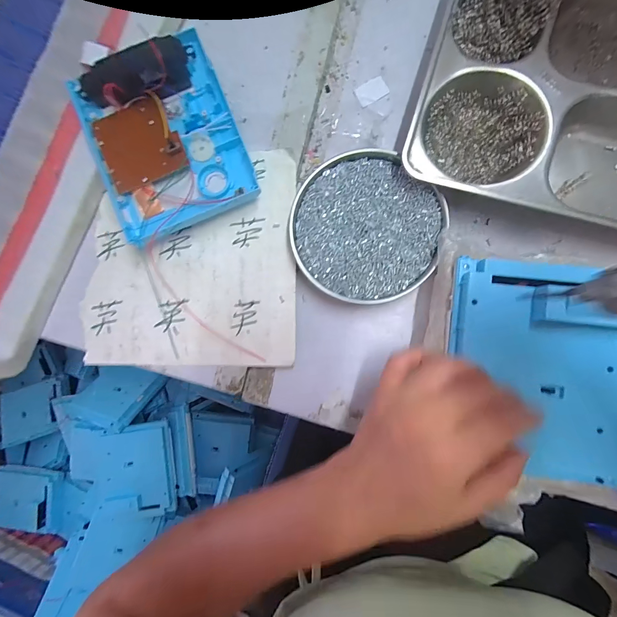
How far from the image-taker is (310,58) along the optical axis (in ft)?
1.042

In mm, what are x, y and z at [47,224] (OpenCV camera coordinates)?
(-263, -85, 325)

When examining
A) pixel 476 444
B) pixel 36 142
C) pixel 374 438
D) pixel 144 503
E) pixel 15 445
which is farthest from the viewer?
pixel 15 445

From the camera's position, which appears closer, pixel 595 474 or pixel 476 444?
pixel 476 444

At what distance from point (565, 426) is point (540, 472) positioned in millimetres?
41

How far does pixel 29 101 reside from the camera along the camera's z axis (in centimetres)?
32.3

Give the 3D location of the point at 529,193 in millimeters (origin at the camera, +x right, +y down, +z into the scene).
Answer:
(179, -93, 261)

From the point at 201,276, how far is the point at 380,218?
0.595ft

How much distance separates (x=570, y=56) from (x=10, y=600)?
123.7 centimetres

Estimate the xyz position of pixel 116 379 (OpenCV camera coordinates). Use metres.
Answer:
(-0.378, 0.140, 0.636)

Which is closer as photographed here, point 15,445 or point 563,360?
point 563,360

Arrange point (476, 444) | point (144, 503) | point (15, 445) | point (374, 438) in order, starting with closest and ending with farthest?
point (476, 444) < point (374, 438) < point (144, 503) < point (15, 445)

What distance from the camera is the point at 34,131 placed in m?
0.327

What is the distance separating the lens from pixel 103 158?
0.302m

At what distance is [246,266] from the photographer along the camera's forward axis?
1.034 feet

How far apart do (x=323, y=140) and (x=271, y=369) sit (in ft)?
0.761

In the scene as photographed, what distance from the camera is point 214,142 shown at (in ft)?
0.993

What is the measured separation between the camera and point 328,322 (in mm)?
314

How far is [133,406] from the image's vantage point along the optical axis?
23.60 inches

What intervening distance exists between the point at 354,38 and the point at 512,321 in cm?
30.7

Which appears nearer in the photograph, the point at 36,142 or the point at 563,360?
the point at 563,360

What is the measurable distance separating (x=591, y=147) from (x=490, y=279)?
0.173m

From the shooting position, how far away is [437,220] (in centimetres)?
28.5
